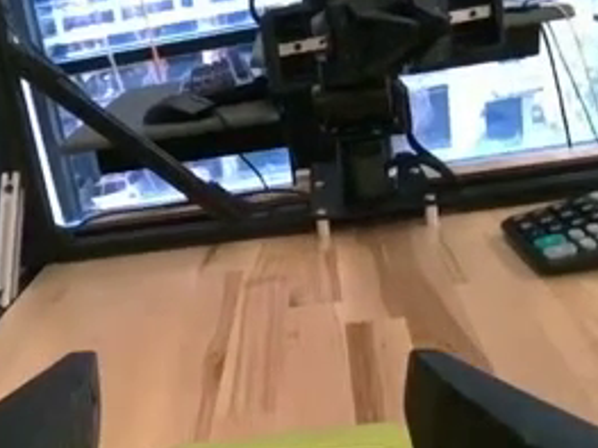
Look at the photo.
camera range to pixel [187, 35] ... 324.2 cm
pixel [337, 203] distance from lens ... 75.8 cm
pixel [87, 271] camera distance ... 73.9 cm
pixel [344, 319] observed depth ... 56.2 cm
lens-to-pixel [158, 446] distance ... 42.4 cm
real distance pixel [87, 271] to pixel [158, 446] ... 35.2 cm
